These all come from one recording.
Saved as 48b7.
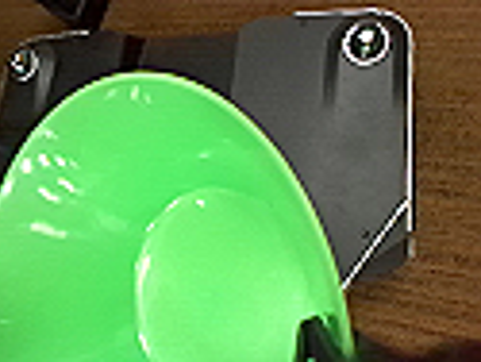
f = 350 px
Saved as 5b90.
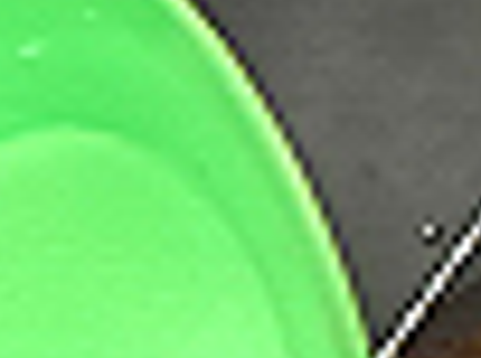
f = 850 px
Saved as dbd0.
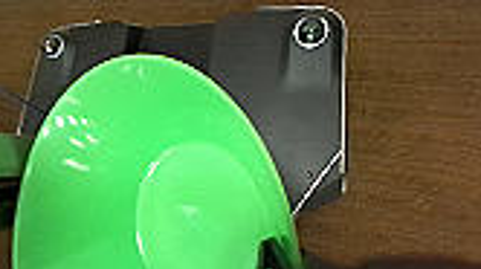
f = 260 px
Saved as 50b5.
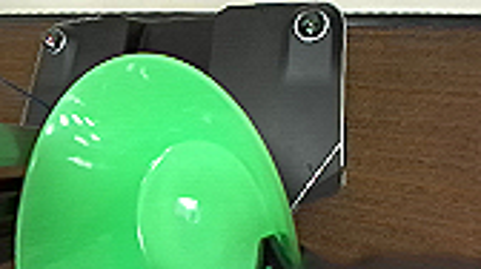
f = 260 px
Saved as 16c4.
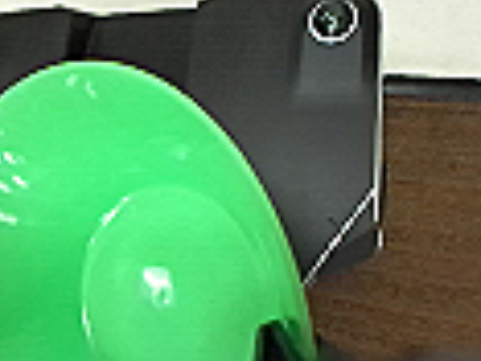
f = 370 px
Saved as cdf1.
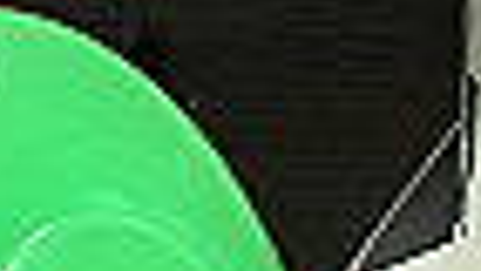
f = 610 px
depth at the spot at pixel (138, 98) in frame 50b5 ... 17.0 cm
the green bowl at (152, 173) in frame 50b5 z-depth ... 18.7 cm
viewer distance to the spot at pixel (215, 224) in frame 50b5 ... 16.8 cm
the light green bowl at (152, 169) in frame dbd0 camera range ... 17.9 cm
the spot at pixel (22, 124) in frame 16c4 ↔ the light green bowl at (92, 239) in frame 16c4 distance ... 6.4 cm
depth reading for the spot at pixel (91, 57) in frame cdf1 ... 13.7 cm
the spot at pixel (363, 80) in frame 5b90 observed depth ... 41.6 cm
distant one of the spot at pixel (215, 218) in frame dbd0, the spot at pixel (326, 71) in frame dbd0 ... The spot at pixel (326, 71) in frame dbd0
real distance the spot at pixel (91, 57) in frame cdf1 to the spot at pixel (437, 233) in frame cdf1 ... 36.6 cm
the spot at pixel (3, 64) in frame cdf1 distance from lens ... 15.1 cm
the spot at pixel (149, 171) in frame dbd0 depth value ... 18.0 cm
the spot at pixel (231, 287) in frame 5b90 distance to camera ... 15.6 cm
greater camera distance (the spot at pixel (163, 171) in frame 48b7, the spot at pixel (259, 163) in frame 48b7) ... The spot at pixel (163, 171) in frame 48b7
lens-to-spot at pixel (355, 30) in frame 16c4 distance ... 41.9 cm
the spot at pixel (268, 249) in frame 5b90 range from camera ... 13.7 cm
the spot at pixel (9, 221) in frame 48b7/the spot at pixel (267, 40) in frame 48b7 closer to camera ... The spot at pixel (9, 221) in frame 48b7
